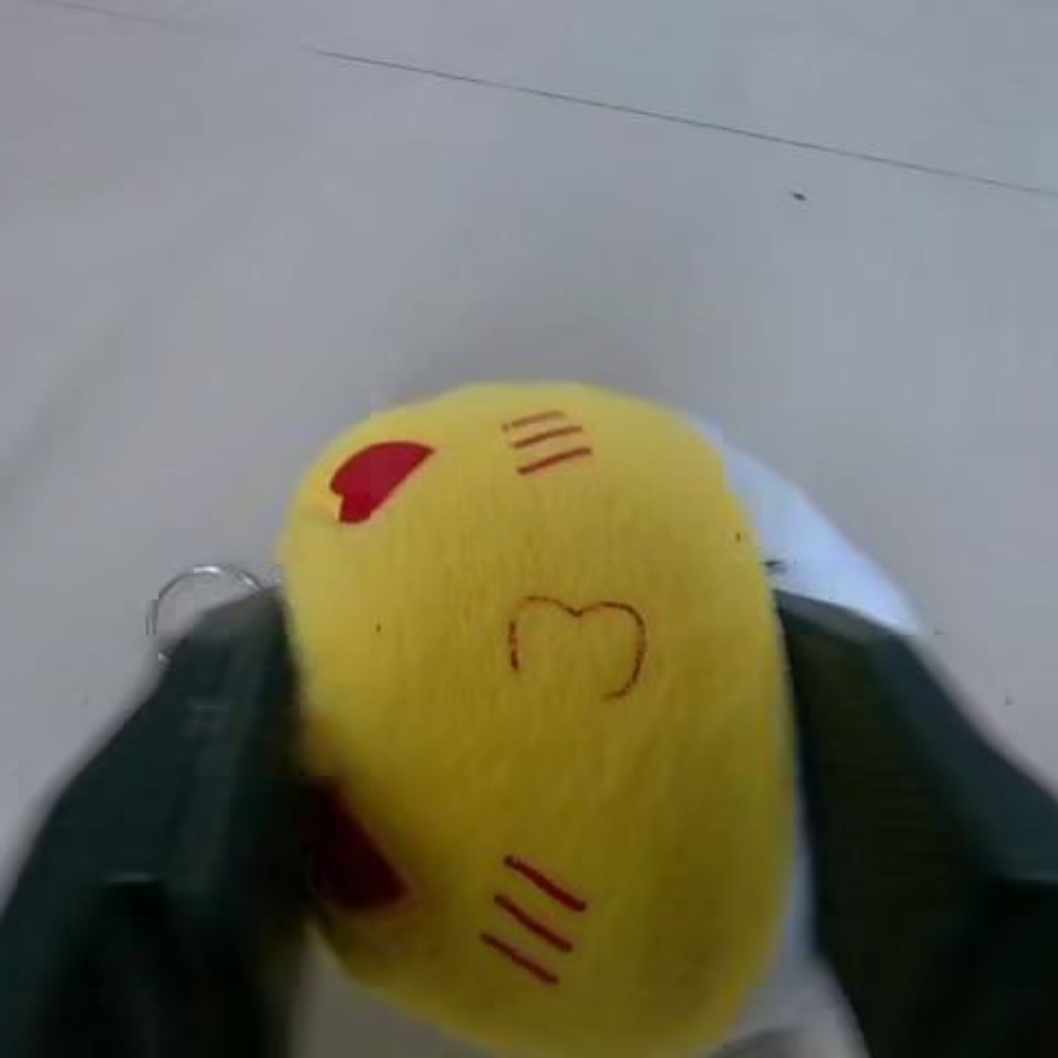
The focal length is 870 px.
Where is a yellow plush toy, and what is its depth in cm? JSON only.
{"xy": [532, 616], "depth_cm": 7.6}
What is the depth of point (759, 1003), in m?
0.080
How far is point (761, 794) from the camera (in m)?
0.074
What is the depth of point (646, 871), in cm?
7.0
